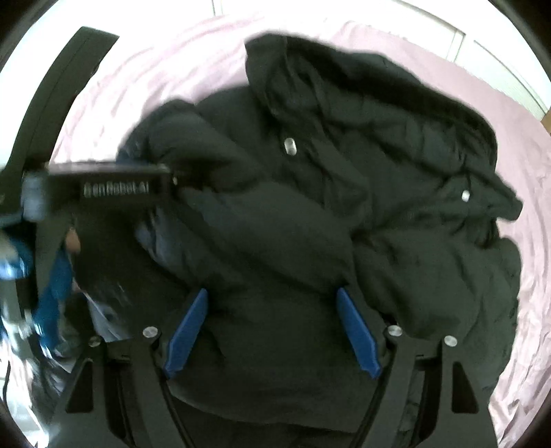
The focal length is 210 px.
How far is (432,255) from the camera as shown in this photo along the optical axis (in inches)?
4.62

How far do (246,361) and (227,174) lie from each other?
12.7 cm

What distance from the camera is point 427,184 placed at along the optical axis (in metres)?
0.185

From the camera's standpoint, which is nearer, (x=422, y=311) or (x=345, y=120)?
(x=422, y=311)

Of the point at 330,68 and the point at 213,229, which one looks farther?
the point at 330,68

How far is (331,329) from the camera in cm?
11.4

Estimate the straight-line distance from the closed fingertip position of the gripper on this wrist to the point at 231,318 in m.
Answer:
0.031

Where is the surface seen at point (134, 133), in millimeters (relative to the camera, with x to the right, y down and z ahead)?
(-152, -110, 180)

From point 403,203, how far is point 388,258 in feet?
0.286

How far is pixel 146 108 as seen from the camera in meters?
0.276

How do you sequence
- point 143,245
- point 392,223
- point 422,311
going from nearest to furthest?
point 422,311
point 143,245
point 392,223

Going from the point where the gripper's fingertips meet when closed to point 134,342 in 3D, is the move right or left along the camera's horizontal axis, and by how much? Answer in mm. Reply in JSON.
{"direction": "left", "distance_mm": 56}

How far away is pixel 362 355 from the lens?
7.3 cm

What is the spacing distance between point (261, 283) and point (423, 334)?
0.116m

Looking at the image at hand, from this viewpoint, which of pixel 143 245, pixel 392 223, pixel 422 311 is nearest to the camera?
pixel 422 311

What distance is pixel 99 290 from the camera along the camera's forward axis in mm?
121

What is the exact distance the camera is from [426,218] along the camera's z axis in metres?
0.170

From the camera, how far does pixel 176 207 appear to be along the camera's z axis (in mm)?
138

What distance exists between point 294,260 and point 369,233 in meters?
0.073

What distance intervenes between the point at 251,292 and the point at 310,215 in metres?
0.060

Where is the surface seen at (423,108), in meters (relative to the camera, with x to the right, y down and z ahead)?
(0.216, -0.176, 0.204)

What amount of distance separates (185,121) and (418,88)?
0.290m

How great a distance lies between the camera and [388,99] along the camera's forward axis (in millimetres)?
209

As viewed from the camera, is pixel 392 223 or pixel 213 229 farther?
pixel 392 223

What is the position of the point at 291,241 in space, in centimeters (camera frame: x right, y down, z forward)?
(1.1, 0.5, 12.2)

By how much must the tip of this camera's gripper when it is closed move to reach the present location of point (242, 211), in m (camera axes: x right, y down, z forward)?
(-0.019, -0.050, 0.001)

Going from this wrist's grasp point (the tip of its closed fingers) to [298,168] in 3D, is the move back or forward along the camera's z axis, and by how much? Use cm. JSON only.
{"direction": "forward", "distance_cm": 5.9}
